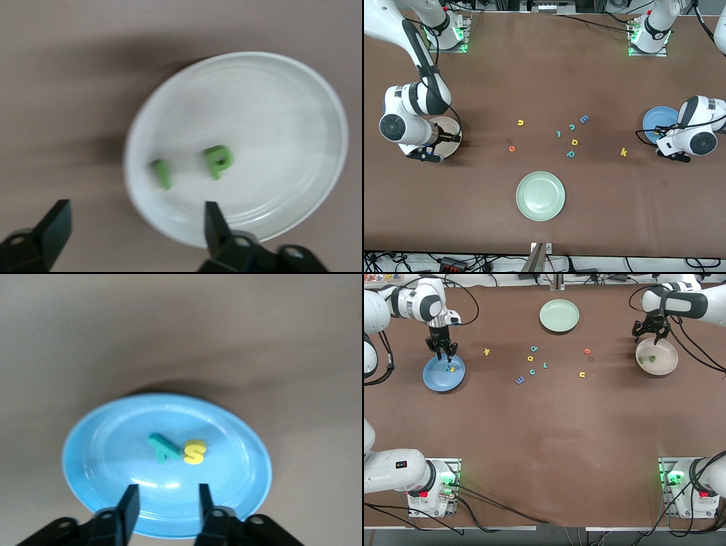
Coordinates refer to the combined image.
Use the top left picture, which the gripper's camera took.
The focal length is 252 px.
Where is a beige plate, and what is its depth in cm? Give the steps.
Position in the image: (283, 109)
Edges: (123, 159), (348, 138)
Size in pixels = sqrt((348 - 123)^2 + (159 - 138)^2) = 226 px
True size ≈ 19.7 cm
Depth = focal length * true size / size in pixels = 252 * 19.7 / 226 = 22.0 cm
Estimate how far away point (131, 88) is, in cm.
22.4
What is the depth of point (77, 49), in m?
0.21
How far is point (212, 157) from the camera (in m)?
0.24
